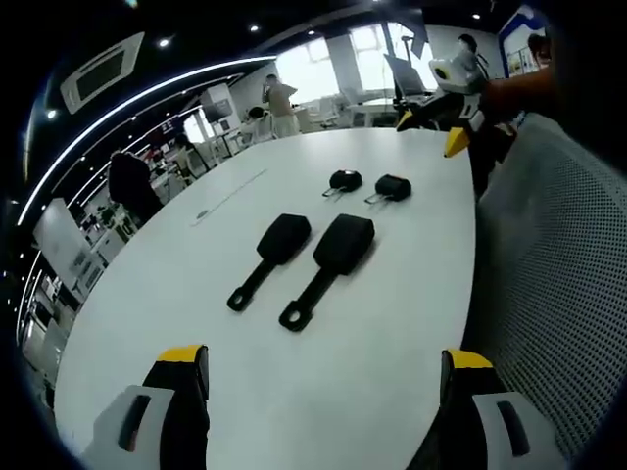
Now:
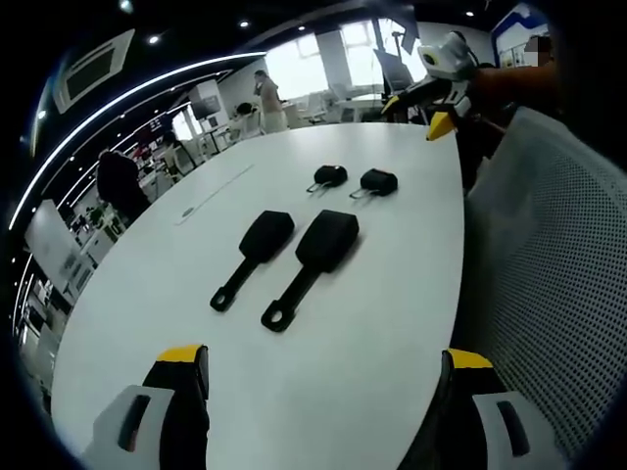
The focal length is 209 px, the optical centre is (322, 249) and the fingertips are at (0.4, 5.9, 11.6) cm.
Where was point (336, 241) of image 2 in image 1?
[352, 245]
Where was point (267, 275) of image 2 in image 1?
[285, 276]
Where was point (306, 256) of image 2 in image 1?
[323, 258]
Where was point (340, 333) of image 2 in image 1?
[357, 333]
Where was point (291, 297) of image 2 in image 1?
[308, 298]
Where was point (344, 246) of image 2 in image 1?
[360, 250]
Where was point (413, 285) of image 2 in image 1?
[427, 288]
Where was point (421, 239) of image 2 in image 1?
[435, 243]
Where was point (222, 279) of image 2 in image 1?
[239, 280]
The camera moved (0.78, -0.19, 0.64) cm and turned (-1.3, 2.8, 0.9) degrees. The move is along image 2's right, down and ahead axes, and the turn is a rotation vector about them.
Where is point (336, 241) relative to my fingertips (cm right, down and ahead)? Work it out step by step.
Same point in image 1: (352, 245)
Lens distortion: small
With the camera's turn undone = (352, 245) rotated by (1.3, -2.8, -0.9) degrees = (342, 240)
Disparity in x = 342 - 336 = 6 px, too small to triangulate
Estimated depth ≈ 22.6 cm
Right of the camera = (x - centre x) * depth / focal length = (336 - 322) * 22.6 / 209 = 1.5 cm
Down from the camera = (y - centre y) * depth / focal length = (241 - 249) * 22.6 / 209 = -0.9 cm
Offset = (right, down, depth) - fingertips = (1.5, -0.9, 22.6) - (0.4, 5.9, 11.6) = (1.1, -6.8, 11.0) cm
Between the fingers? no
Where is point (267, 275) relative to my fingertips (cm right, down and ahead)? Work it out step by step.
Same point in image 1: (285, 276)
Lens distortion: small
With the camera's turn undone = (285, 276) rotated by (1.3, -2.8, -0.9) degrees = (275, 272)
Disparity in x = 275 - 267 = 8 px, too small to triangulate
Estimated depth ≈ 24.8 cm
Right of the camera = (x - centre x) * depth / focal length = (267 - 322) * 24.8 / 209 = -6.5 cm
Down from the camera = (y - centre y) * depth / focal length = (275 - 249) * 24.8 / 209 = 3.1 cm
Offset = (right, down, depth) - fingertips = (-6.5, 3.1, 24.8) - (0.4, 5.9, 11.6) = (-6.9, -2.8, 13.2) cm
Between the fingers? no
